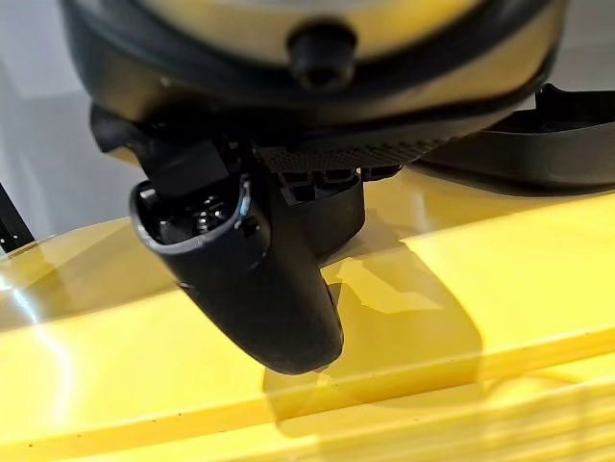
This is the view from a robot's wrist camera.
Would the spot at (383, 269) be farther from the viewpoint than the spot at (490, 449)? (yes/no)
Yes.

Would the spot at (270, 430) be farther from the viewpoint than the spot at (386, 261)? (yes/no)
No.

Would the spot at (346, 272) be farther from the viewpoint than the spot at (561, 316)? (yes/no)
Yes.

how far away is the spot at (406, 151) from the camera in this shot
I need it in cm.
Approx. 6.7 cm.

